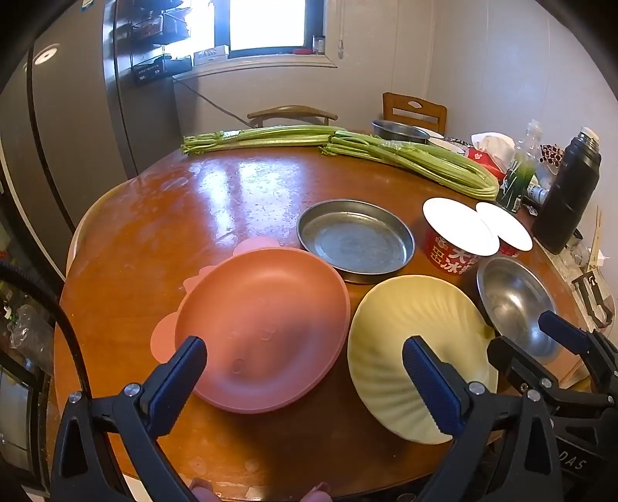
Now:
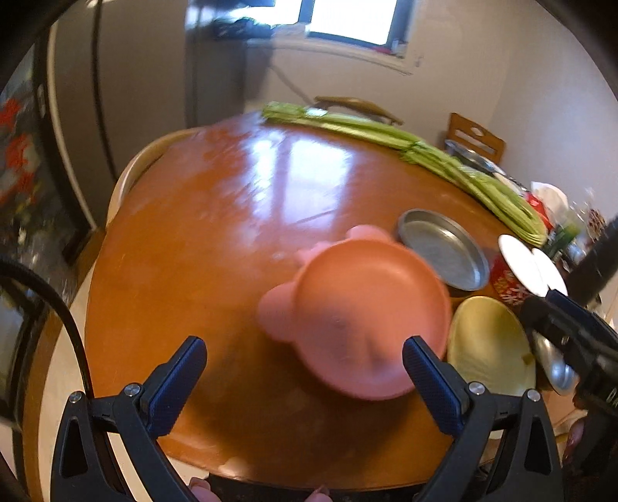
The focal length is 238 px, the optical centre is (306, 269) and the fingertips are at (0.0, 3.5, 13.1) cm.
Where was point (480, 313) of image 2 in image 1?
[403, 294]
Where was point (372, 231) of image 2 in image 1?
[256, 241]
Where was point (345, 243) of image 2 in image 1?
[228, 261]
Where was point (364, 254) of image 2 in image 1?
[251, 266]
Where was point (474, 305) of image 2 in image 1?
[390, 287]
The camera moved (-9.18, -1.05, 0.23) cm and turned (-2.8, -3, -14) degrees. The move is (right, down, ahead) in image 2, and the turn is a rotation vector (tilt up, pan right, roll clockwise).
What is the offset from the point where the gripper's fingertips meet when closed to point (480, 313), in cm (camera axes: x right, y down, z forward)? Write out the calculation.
In image 1: (403, 294)
Lens distortion: too large to triangulate
Depth ≈ 20.0 cm
Right of the camera ≈ 18.4 cm
Down from the camera ≈ 4.6 cm
From the fingertips = (right, down, depth) - fingertips = (18.4, 4.6, 20.0) - (0.0, 3.5, 13.1) = (18.4, 1.1, 6.9) cm
Between the fingers? no
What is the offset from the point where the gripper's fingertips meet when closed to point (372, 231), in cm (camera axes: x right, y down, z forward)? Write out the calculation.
In image 1: (256, 241)
Lens distortion: small
Corrected for the turn = (256, 241) rotated by (2.8, 3, 14) degrees = (278, 220)
Shift in x = 278 - 372 = -94 px
Pixels from centre = 278 - 306 = -28 px
Depth = (focal length * move right - pixels from centre * move ahead) / shift = (238 * (-9.18) - (-28) * 0.23) / (-94) = (-2184.84 - (-6.44)) / (-94) = -2178.4 / (-94) = 23.2 cm
Right of the camera ≈ 6.6 cm
Down from the camera ≈ -3.8 cm
From the fingertips = (right, down, depth) - fingertips = (6.6, -3.8, 23.2) - (0.0, 3.5, 13.1) = (6.6, -7.3, 10.1) cm
Between the fingers? no
